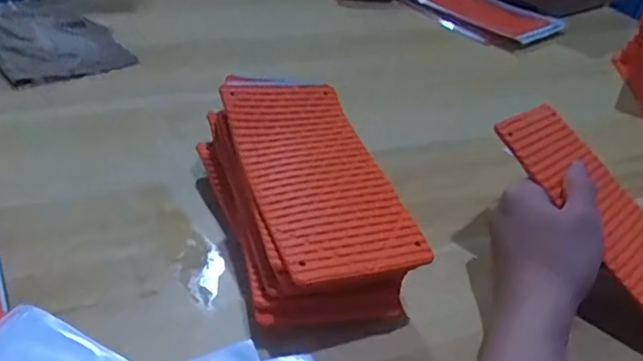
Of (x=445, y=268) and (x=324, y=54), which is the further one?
(x=324, y=54)

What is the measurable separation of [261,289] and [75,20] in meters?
0.506

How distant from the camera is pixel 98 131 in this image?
0.557 meters

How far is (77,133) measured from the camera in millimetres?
552

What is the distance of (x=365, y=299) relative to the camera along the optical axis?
0.391 meters

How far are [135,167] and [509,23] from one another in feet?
2.180

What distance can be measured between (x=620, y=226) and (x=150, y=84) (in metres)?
0.480

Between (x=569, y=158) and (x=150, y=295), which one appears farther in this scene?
(x=569, y=158)

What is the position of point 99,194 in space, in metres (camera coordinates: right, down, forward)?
(-0.183, 0.012, 0.482)

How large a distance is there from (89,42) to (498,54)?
57.0cm

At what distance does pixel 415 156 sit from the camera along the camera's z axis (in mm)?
580

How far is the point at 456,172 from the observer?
559 mm

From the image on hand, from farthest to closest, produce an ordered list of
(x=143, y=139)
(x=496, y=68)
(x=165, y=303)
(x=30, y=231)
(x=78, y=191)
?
1. (x=496, y=68)
2. (x=143, y=139)
3. (x=78, y=191)
4. (x=30, y=231)
5. (x=165, y=303)

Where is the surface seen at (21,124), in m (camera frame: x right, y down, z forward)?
(-0.282, -0.053, 0.549)

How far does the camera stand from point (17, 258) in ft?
1.362

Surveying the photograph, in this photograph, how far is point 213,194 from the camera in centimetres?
47.6

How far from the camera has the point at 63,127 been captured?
55.4cm

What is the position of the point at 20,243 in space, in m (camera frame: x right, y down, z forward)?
(-0.220, 0.046, 0.428)

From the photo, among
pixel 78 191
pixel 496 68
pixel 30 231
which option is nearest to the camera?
pixel 30 231

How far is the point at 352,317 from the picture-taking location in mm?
386

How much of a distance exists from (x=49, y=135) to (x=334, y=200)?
0.989ft

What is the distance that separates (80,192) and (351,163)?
228mm
